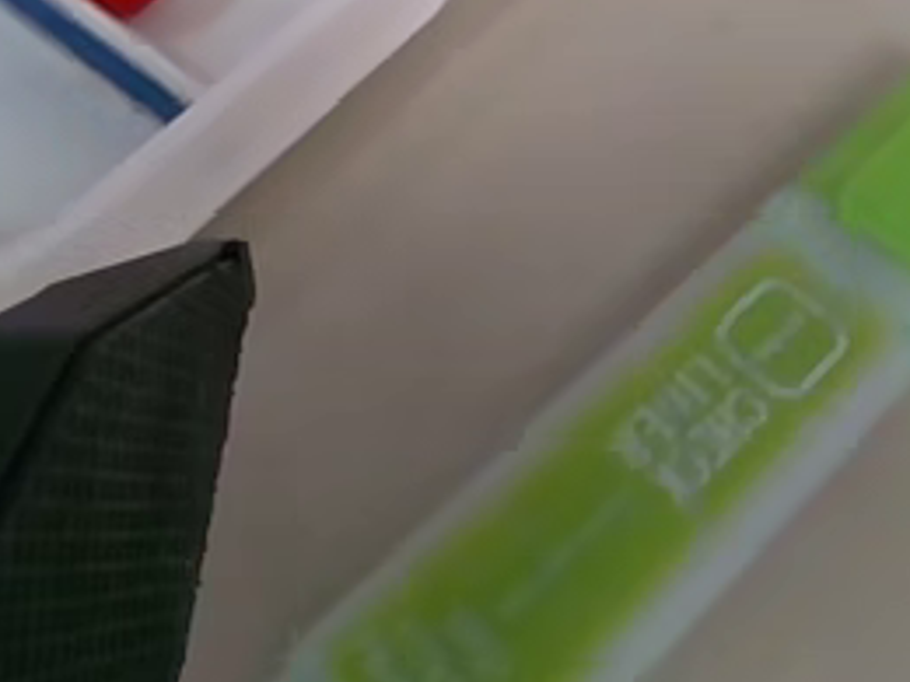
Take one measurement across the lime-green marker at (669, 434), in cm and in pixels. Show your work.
Actual size: about 2.5 cm
Edge pixels: (599, 364), (772, 537)
Size in the image = sqrt((772 - 599)^2 + (537 - 364)^2) = 245 px
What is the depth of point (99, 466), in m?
0.073
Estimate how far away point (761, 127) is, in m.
0.181
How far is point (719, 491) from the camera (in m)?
0.136
